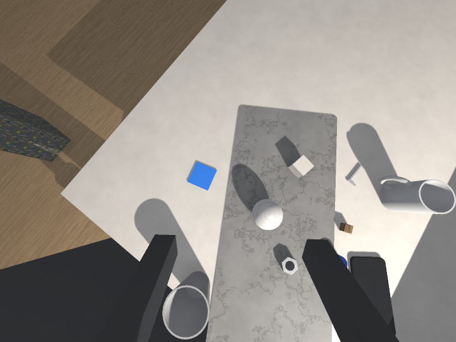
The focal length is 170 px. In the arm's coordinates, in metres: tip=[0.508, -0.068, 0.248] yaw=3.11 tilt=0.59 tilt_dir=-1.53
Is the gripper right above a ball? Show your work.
Ball: at (267, 214)
Where the gripper would land: (235, 213)
Error right in the image ≈ 0.065 m
Error up in the image ≈ 0.005 m
Image right, in the arm's axes = (cos(yaw), sin(yaw)) = (cos(3.11), sin(3.11)) = (-1.000, 0.032)
Image up, in the arm's axes = (-sin(yaw), cos(yaw)) = (-0.032, -1.000)
Move = error right × image right + error up × image up = 0.065 × (-1.000, 0.032) + 0.005 × (-0.032, -1.000) = (-0.065, -0.003) m
Target = tip + move = (0.508, -0.068) + (-0.065, -0.003) = (0.443, -0.071) m
Distance to move = √((-0.065)² + (-0.003)²) = 0.065 m
Lined up (within 0.02 m)? 0.065 ≥ 0.02, so no
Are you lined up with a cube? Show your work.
Cube: at (301, 166)
Where the gripper would land: (235, 213)
Error right in the image ≈ 0.150 m
Error up in the image ≈ 0.113 m
Image right, in the arm's axes = (cos(yaw), sin(yaw)) = (cos(3.11), sin(3.11)) = (-1.000, 0.032)
Image up, in the arm's axes = (-sin(yaw), cos(yaw)) = (-0.032, -1.000)
Move = error right × image right + error up × image up = 0.150 × (-1.000, 0.032) + 0.113 × (-0.032, -1.000) = (-0.154, -0.108) m
Target = tip + move = (0.508, -0.068) + (-0.154, -0.108) = (0.354, -0.176) m
Distance to move = √((-0.154)² + (-0.108)²) = 0.188 m
Lined up (within 0.02 m)? 0.188 ≥ 0.02, so no
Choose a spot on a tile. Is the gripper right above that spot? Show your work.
Tile: at (202, 176)
Where the gripper would land: (235, 213)
Error right in the image ≈ -0.088 m
Error up in the image ≈ 0.089 m
Image right, in the arm's axes = (cos(yaw), sin(yaw)) = (cos(3.11), sin(3.11)) = (-1.000, 0.032)
Image up, in the arm's axes = (-sin(yaw), cos(yaw)) = (-0.032, -1.000)
Move = error right × image right + error up × image up = -0.088 × (-1.000, 0.032) + 0.089 × (-0.032, -1.000) = (0.085, -0.092) m
Target = tip + move = (0.508, -0.068) + (0.085, -0.092) = (0.593, -0.160) m
Distance to move = √(0.085² + (-0.092)²) = 0.125 m
Lined up (within 0.02 m)? 0.125 ≥ 0.02, so no
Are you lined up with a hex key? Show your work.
Hex key: at (353, 174)
Where the gripper would land: (235, 213)
Error right in the image ≈ 0.290 m
Error up in the image ≈ 0.104 m
Image right, in the arm's axes = (cos(yaw), sin(yaw)) = (cos(3.11), sin(3.11)) = (-1.000, 0.032)
Image up, in the arm's axes = (-sin(yaw), cos(yaw)) = (-0.032, -1.000)
Move = error right × image right + error up × image up = 0.290 × (-1.000, 0.032) + 0.104 × (-0.032, -1.000) = (-0.293, -0.095) m
Target = tip + move = (0.508, -0.068) + (-0.293, -0.095) = (0.215, -0.163) m
Distance to move = √((-0.293)² + (-0.095)²) = 0.308 m
Lined up (within 0.02 m)? 0.308 ≥ 0.02, so no
